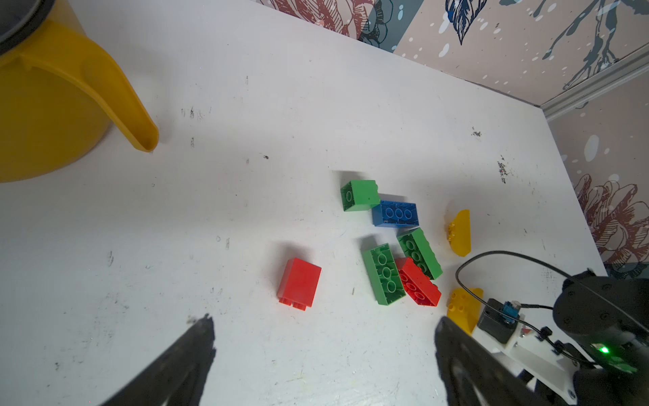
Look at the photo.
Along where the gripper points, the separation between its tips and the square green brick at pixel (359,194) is 200 mm.
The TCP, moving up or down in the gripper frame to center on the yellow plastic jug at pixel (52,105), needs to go 70 mm up.
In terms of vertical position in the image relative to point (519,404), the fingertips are further up.
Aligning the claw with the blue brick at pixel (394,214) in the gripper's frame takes 100 mm to the right and 73 mm down.
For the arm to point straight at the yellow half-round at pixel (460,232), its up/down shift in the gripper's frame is 111 mm down.
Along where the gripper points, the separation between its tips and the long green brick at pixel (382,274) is 150 mm.
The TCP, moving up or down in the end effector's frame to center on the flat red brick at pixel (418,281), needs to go 129 mm down.
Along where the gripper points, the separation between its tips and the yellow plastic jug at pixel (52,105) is 110 mm.
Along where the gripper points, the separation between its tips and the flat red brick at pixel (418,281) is 149 mm.
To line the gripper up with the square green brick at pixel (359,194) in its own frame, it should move 46 mm to the right and 40 mm down.
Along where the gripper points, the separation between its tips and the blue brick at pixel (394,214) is 211 mm.
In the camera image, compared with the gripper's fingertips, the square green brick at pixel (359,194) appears higher.
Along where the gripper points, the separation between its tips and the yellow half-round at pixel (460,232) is 224 mm.
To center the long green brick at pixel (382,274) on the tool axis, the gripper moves 74 mm to the right and 118 mm down.
